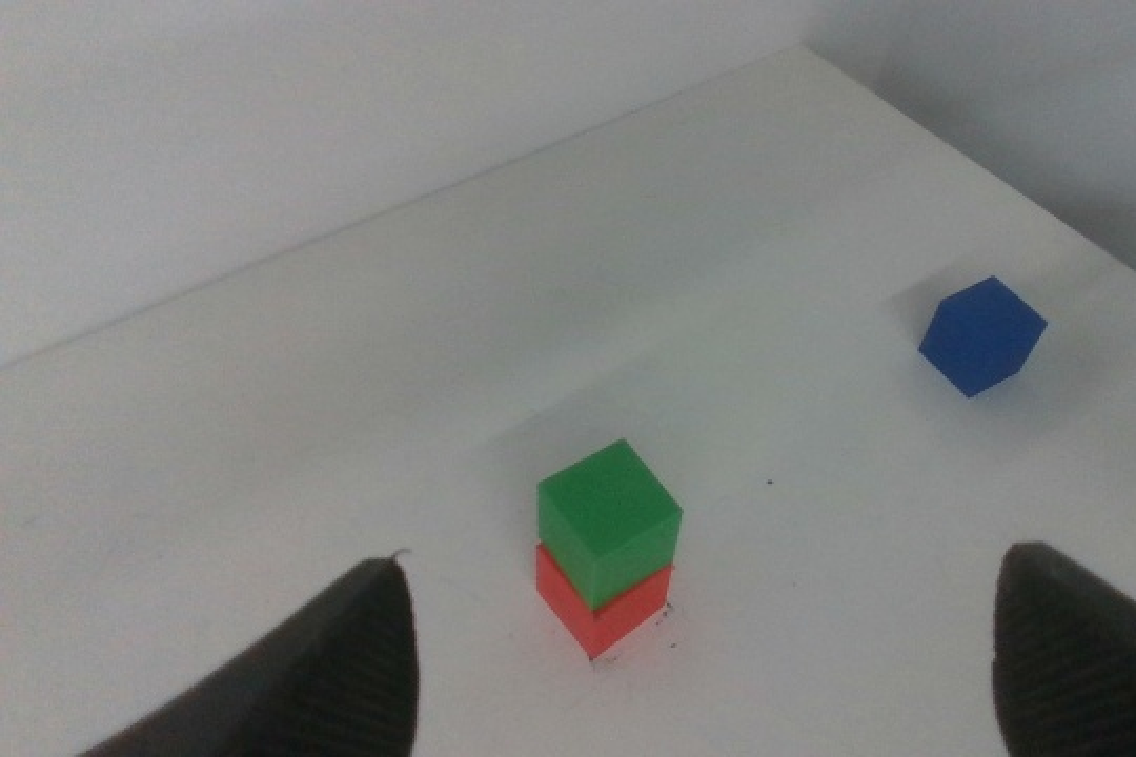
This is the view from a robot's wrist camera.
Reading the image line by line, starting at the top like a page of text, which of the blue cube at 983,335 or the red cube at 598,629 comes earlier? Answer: The blue cube
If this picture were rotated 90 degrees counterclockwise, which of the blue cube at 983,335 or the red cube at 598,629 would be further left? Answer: The blue cube
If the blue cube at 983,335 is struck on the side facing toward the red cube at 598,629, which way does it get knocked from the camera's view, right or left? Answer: Right
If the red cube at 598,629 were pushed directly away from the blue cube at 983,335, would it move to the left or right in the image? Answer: Left
